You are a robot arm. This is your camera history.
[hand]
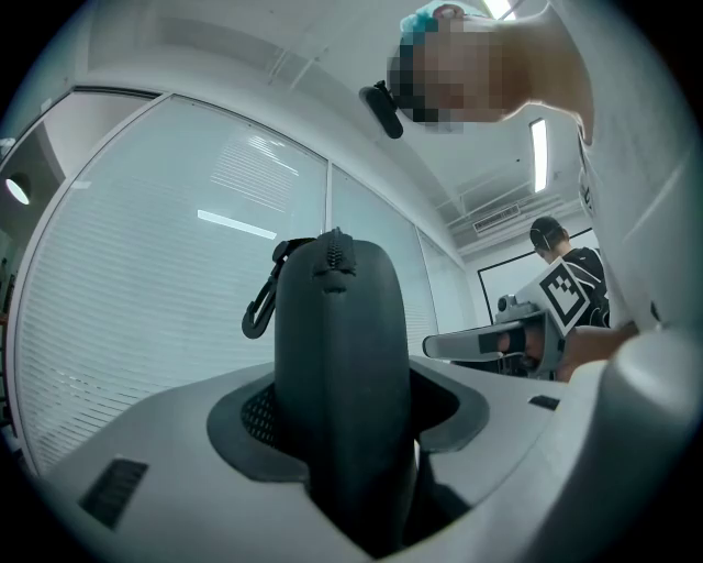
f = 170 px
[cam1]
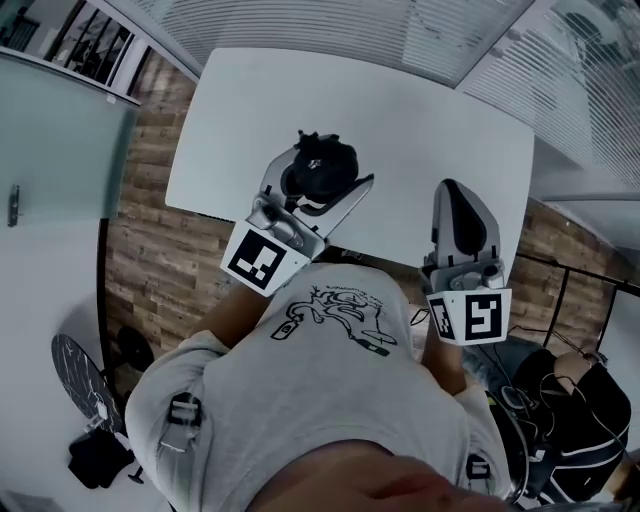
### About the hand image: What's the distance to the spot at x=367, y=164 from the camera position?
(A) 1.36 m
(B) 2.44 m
A

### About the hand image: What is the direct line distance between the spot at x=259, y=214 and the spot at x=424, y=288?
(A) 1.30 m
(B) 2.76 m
A

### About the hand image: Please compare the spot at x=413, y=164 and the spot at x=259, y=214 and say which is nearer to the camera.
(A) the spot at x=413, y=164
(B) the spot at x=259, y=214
B

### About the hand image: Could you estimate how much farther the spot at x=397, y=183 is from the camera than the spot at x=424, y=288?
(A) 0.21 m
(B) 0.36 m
B

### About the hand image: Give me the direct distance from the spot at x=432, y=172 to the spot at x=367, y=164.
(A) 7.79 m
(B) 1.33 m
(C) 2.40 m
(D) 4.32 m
B

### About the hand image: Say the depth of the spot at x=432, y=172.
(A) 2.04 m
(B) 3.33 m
A

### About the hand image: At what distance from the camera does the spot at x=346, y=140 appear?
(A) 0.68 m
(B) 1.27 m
B

